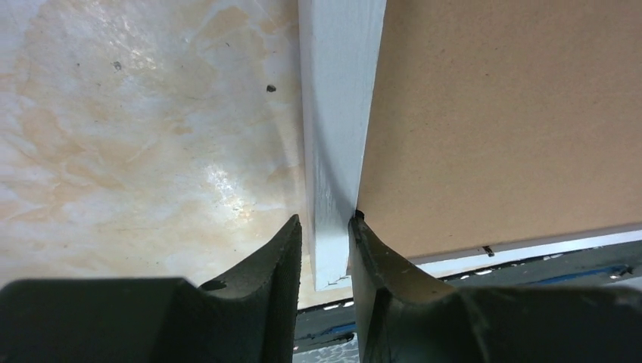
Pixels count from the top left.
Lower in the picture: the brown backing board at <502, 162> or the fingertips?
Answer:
The fingertips are lower in the picture.
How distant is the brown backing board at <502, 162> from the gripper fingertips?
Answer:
The distance separating the brown backing board at <502, 162> from the fingertips is 3.4 inches.
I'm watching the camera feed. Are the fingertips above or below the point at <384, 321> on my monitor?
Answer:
In the picture, the fingertips are above the point at <384, 321>.
